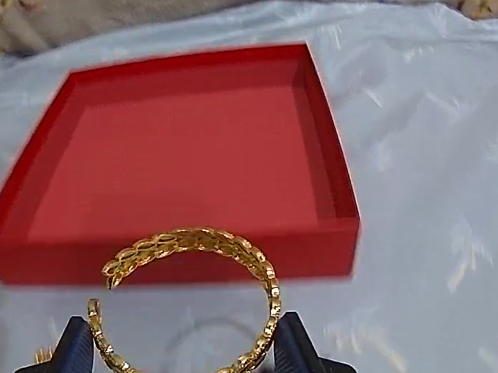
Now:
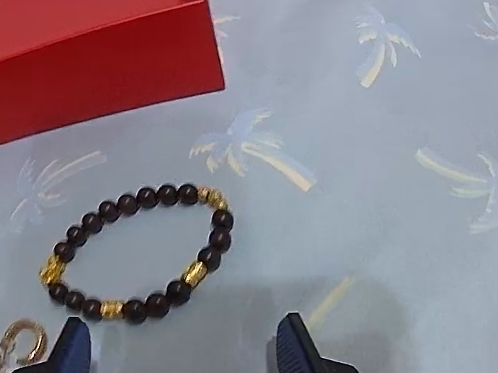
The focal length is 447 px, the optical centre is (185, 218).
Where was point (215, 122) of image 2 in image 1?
[343, 311]
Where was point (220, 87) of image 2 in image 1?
[348, 277]
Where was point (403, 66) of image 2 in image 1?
[479, 272]
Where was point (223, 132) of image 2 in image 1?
[348, 319]
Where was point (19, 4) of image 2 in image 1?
[154, 133]
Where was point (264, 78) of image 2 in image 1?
[379, 273]
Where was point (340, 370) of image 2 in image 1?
on the gripper
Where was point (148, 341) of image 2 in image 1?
out of view
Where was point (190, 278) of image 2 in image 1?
out of view
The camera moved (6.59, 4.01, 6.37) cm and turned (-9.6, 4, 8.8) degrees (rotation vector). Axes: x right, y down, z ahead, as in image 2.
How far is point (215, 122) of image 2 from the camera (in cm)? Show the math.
Same point in image 1: (343, 311)
Lens distortion: too large to triangulate
Depth by eye ≈ 19.5 cm
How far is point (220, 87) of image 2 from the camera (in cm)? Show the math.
Same point in image 1: (348, 277)
Lens distortion: too large to triangulate
Depth by eye ≈ 20.5 cm
